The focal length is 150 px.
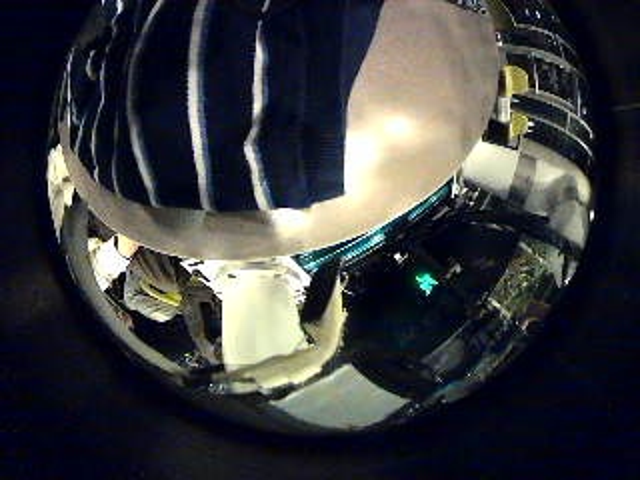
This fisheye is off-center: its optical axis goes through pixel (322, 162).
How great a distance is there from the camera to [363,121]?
0.08 m

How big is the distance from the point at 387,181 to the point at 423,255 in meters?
0.18

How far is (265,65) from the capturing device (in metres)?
0.05

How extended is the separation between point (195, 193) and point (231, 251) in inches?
1.73

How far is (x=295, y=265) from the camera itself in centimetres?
16.3

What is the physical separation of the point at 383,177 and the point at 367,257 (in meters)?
0.20

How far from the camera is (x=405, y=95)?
8.0 centimetres

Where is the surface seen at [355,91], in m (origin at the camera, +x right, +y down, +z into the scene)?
(0.016, -0.035, 0.071)

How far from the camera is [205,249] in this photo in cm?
6.8

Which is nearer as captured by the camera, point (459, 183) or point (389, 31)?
point (389, 31)

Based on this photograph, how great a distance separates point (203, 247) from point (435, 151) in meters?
0.18

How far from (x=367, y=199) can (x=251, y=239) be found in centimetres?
7.4

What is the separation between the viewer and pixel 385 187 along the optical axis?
96 mm

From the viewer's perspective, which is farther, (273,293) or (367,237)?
(367,237)

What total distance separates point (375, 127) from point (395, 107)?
1.9cm

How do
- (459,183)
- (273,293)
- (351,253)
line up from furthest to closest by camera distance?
1. (459,183)
2. (351,253)
3. (273,293)

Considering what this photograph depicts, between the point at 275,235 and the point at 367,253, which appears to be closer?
the point at 275,235

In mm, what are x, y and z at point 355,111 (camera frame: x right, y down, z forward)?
(17, -26, 74)

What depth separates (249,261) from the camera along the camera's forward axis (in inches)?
3.16

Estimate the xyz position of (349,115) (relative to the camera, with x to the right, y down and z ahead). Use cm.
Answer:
(1.3, -2.3, 7.3)

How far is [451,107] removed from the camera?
0.325ft

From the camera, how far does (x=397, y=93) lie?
78 mm

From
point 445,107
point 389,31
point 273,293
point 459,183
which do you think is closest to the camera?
point 389,31
